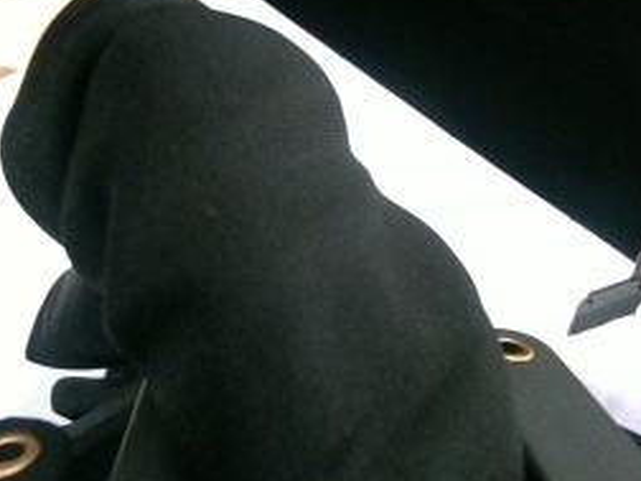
- Say which is nearer to the lens: the surface at (x=451, y=49) or the surface at (x=563, y=227).
= surface at (x=563, y=227)
- What is the Euclidean distance between the surface at (x=563, y=227) and the surface at (x=334, y=57)? [cm]
= 25.0
- The surface at (x=334, y=57) and the surface at (x=454, y=337): which is further from the camera?
= surface at (x=334, y=57)
- Which sits closer to the camera, the surface at (x=504, y=131) or the surface at (x=392, y=273), in this frame?
= surface at (x=392, y=273)
- depth of the surface at (x=342, y=278)
[cm]
= 6.3
- How far apart are the surface at (x=342, y=278) and the surface at (x=451, y=49) in real space, point to point? [cm]
= 125.5
